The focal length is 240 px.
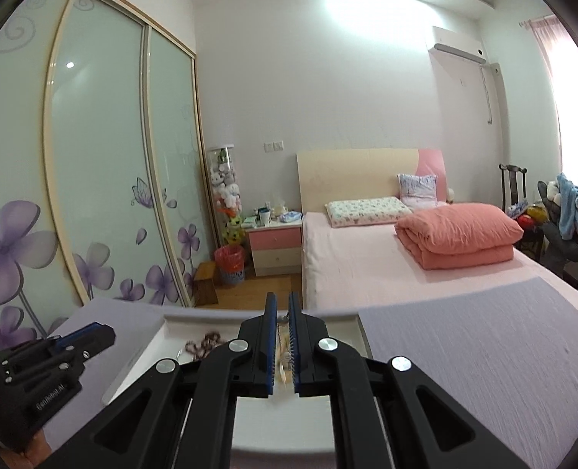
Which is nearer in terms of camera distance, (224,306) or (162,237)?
(162,237)

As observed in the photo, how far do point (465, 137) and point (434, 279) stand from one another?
200.6cm

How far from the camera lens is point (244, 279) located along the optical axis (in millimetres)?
2045

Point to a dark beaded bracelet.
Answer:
(203,343)

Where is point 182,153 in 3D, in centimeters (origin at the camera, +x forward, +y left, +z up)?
(173.5, 87.4, 67.4)

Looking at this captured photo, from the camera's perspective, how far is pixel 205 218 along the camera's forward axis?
7.010 ft

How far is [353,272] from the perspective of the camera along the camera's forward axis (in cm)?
111.9

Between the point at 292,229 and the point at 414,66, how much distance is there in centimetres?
213.0

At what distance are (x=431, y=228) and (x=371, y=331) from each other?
905 mm

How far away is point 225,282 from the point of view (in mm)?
1958

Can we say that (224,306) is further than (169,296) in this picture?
Yes

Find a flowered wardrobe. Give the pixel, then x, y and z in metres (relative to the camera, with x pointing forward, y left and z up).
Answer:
(92, 183), at (0.818, 0.935, 0.253)

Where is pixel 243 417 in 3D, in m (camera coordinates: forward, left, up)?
(0.206, 0.051, -0.209)

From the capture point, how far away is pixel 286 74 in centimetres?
186.1

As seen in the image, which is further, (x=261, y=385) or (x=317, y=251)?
(x=317, y=251)

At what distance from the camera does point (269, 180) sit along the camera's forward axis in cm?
218.4

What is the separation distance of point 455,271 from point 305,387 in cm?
124.7

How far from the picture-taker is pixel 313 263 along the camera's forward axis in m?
1.26

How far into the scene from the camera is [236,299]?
5.780 feet
